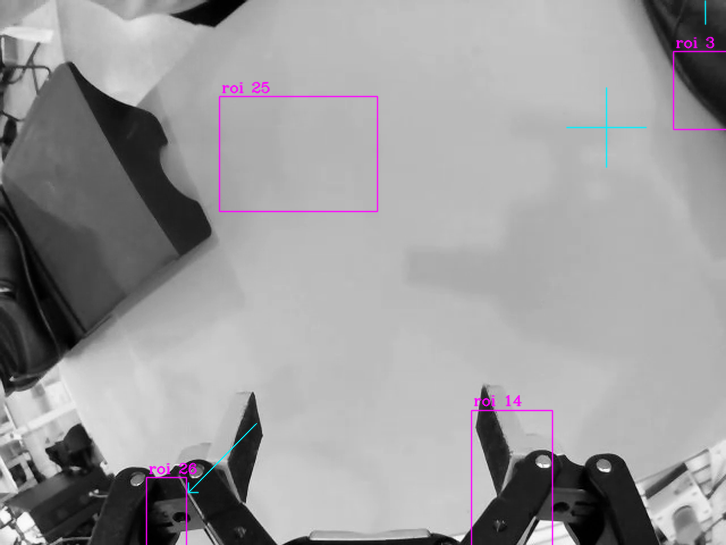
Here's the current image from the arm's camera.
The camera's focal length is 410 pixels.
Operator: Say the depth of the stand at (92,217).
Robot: It's about 0.356 meters away.
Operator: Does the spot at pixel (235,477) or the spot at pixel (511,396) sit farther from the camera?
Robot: I think the spot at pixel (511,396).
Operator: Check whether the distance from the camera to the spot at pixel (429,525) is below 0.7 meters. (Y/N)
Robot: Y
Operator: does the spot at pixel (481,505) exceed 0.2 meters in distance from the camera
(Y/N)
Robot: Y
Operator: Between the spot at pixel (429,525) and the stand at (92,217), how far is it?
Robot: About 0.480 meters apart.
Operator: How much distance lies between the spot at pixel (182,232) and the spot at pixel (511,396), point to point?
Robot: approx 0.334 meters
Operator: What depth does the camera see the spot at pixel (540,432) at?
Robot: 0.328 meters, roughly.
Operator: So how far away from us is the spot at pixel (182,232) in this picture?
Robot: 0.362 meters, roughly.
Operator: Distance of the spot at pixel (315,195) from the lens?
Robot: It's 0.357 meters away.
